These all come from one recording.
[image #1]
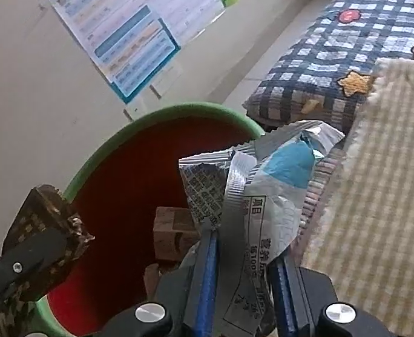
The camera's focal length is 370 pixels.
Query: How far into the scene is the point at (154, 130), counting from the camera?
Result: Approximately 370 mm
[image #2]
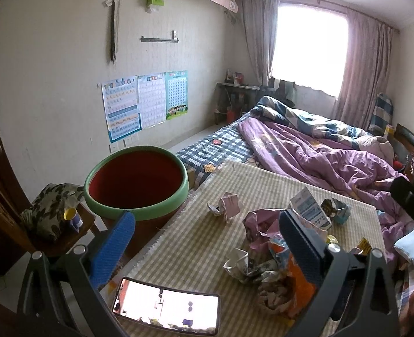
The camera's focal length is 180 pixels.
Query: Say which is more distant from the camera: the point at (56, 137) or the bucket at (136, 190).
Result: The point at (56, 137)
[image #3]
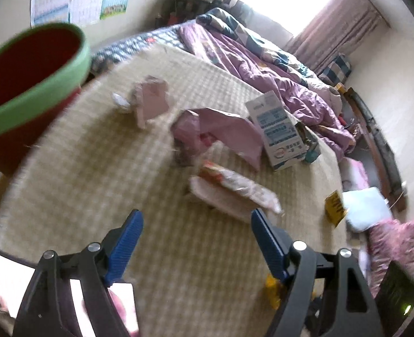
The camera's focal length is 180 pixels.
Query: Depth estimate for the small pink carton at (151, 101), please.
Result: Approximately 173 mm
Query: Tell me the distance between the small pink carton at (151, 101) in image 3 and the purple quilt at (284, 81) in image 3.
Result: Approximately 1074 mm
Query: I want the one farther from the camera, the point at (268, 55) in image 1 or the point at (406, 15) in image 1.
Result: The point at (268, 55) in image 1
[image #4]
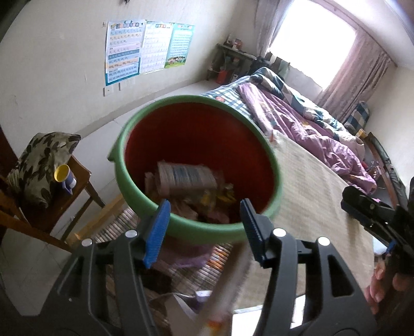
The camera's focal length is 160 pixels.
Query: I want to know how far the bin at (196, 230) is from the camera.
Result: Approximately 126 mm
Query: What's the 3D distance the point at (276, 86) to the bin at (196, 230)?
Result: Approximately 1839 mm
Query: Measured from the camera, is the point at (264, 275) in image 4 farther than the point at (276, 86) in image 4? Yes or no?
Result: No
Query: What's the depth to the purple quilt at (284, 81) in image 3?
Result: Approximately 947 mm
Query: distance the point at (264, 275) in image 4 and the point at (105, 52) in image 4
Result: Approximately 1478 mm
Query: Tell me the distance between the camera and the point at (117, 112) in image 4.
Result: Approximately 1386 mm
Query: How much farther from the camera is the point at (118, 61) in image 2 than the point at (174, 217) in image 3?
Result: 1047 mm
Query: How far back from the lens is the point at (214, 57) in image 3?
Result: Approximately 972 mm
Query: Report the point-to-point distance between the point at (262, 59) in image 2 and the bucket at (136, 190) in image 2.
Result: Approximately 2812 mm
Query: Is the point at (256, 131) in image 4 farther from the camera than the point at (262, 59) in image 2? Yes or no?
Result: No
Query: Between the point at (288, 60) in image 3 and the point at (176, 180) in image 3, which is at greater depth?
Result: The point at (288, 60) in image 3
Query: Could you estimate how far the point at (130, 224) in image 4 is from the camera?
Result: Approximately 500 mm
